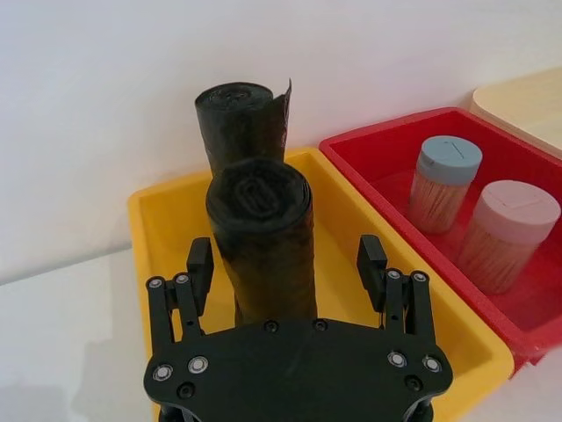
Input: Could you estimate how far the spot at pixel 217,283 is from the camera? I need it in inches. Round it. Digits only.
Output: 12
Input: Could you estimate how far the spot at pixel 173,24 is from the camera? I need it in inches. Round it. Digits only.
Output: 10
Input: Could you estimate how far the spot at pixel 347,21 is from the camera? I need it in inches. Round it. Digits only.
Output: 12
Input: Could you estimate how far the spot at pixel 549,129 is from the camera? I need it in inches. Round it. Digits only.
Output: 20
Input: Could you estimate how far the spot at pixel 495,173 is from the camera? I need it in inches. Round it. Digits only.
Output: 14
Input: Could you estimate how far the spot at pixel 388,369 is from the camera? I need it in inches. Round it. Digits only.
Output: 4
